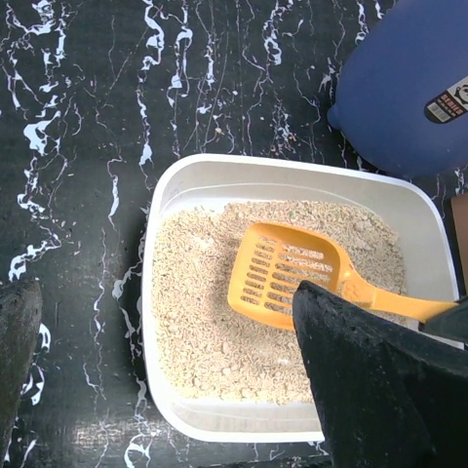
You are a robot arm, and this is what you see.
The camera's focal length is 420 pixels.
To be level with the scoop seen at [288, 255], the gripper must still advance 0.190 meters.
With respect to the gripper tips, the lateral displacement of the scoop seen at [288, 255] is 0.124 meters to the right.
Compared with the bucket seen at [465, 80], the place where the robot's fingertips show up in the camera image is lower.
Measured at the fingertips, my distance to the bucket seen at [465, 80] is 0.397 meters.
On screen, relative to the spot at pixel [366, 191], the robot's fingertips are lower.
